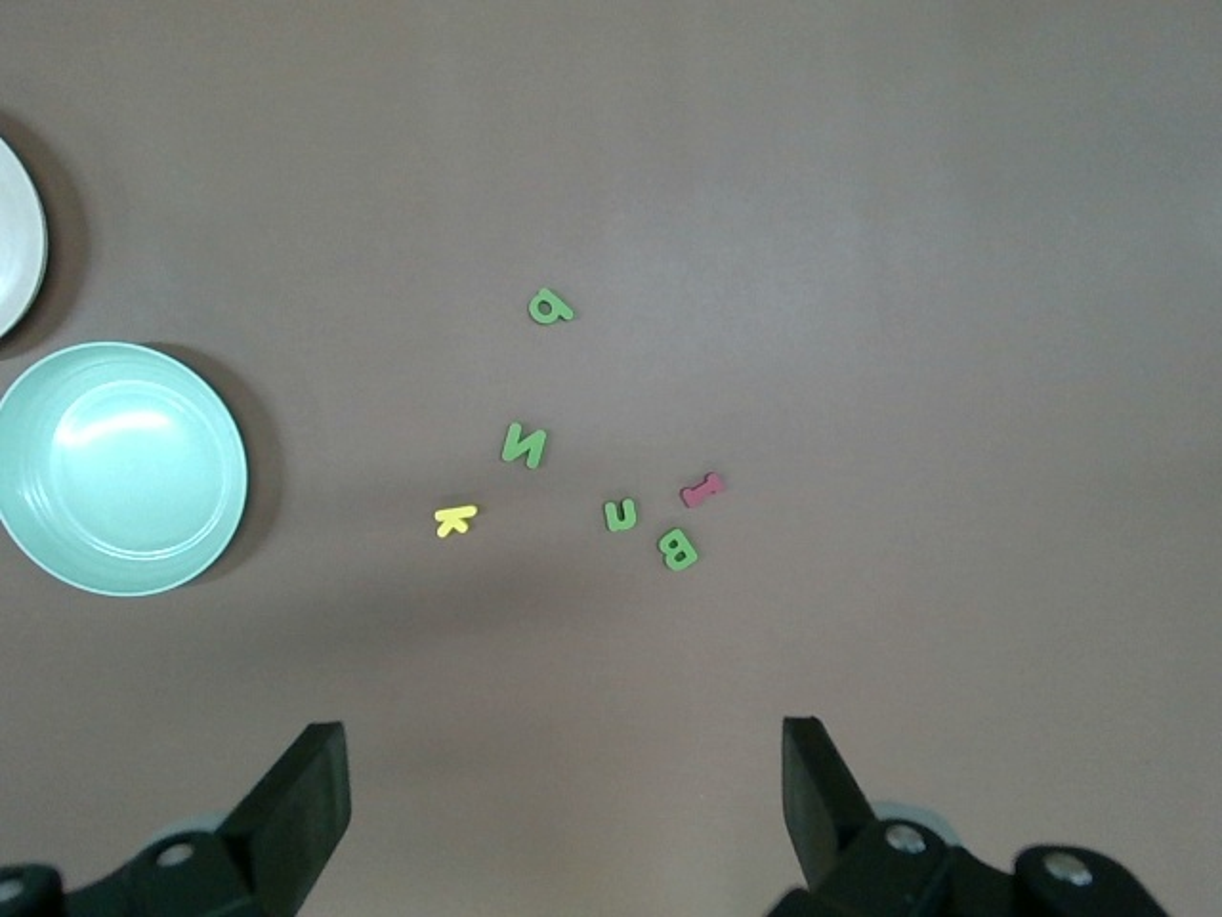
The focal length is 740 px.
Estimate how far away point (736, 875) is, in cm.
64.2
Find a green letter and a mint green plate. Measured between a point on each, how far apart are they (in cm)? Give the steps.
Green letter: at (520, 447), depth ~ 58.9 cm
Mint green plate: at (121, 447), depth ~ 58.0 cm
Offset in the image plane ~ 31.6 cm
Depth offset = 58.9 - 58.0 = 0.9 cm
Distance = sqrt(offset in the image plane**2 + depth offset**2) = sqrt(31.6**2 + 0.9**2) = 31.6 cm
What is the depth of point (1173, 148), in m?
0.569
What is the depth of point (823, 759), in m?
0.127
